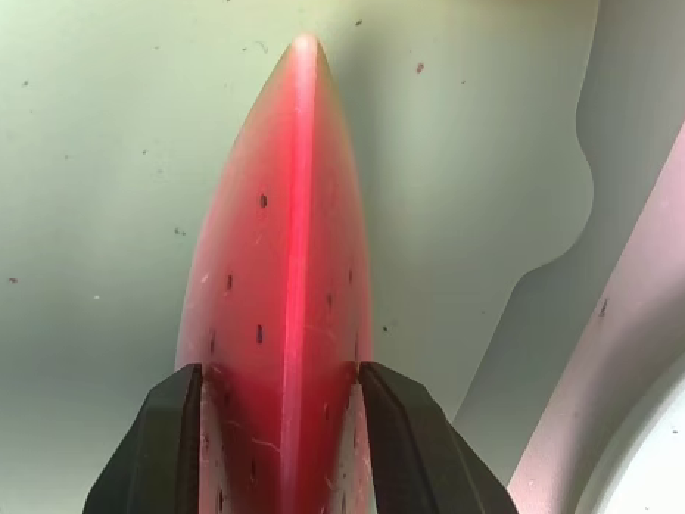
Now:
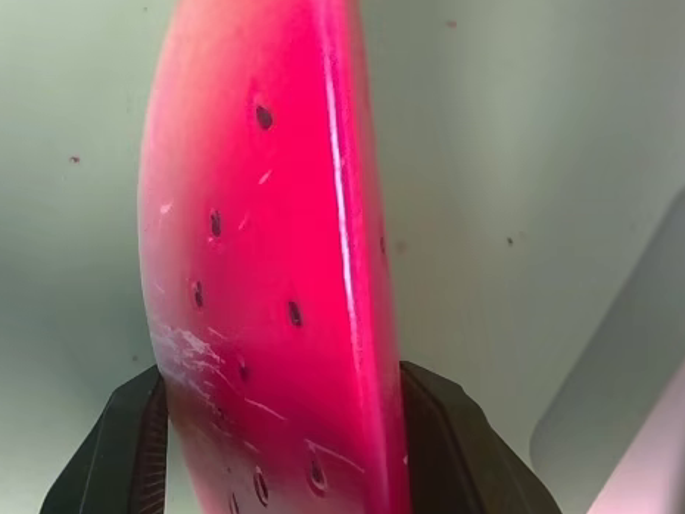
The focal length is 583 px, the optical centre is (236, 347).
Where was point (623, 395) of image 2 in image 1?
[494, 451]
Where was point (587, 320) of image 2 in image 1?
[457, 390]
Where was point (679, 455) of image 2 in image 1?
[547, 499]
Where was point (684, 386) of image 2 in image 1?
[543, 441]
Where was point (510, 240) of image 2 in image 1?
[387, 327]
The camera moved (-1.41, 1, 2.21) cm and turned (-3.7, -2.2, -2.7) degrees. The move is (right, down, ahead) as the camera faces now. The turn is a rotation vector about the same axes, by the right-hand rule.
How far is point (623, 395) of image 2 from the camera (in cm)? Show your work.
Match in image 1: (494, 451)
Lens distortion: small
Without the rotation = (494, 451) rotated by (3.7, 2.2, 2.7) degrees = (514, 427)
Shift in x = 514 - 623 = -109 px
Pixels from centre = 514 - 236 = 278 px
Depth = (focal length * move right - pixels from centre * move ahead) / shift = (583 * (-1.41) - 278 * 2.21) / (-109) = (-822.03 - 614.38) / (-109) = -1436.41 / (-109) = 13.2 cm
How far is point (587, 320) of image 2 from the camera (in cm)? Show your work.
Match in image 1: (457, 390)
Lens distortion: small
Without the rotation = (457, 390) rotated by (3.7, 2.2, 2.7) degrees = (481, 364)
Shift in x = 481 - 587 = -106 px
Pixels from centre = 481 - 236 = 245 px
Depth = (focal length * move right - pixels from centre * move ahead) / shift = (583 * (-1.41) - 245 * 2.21) / (-106) = (-822.03 - 541.45) / (-106) = -1363.48 / (-106) = 12.9 cm
